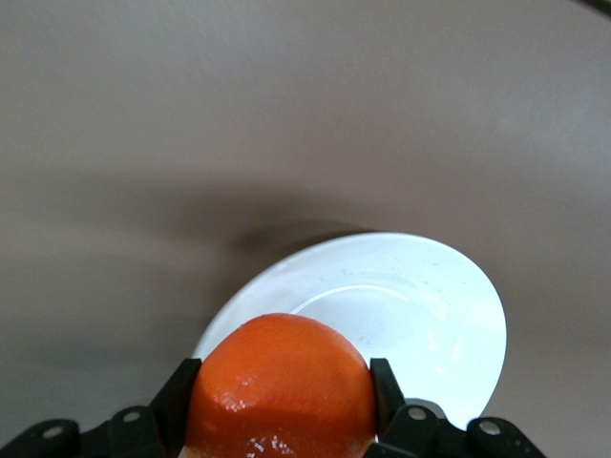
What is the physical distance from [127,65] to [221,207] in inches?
3.40

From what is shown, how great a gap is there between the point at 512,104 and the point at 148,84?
22.5cm

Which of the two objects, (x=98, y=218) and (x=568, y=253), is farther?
(x=568, y=253)

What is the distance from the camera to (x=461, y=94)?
23.3 cm

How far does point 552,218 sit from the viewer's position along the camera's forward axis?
0.286 m

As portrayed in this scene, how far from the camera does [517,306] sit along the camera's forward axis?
1.003 ft

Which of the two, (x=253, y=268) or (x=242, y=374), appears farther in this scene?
(x=253, y=268)

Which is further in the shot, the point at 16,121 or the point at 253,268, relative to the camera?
the point at 253,268

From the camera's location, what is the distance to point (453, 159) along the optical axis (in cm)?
24.7

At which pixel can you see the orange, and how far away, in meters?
(280, 385), 0.120 meters

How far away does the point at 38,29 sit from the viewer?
16.8 centimetres

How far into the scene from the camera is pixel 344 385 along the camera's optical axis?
127 mm

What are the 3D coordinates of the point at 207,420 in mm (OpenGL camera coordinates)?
(-33, -62, -121)

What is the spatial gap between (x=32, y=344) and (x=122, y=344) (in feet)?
0.157

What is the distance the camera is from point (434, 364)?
27.3 centimetres

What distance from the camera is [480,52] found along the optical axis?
0.745 ft

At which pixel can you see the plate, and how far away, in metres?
(429,305), 0.254 metres

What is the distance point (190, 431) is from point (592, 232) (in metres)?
0.332

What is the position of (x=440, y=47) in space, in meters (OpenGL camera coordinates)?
(0.079, 0.111, -0.220)
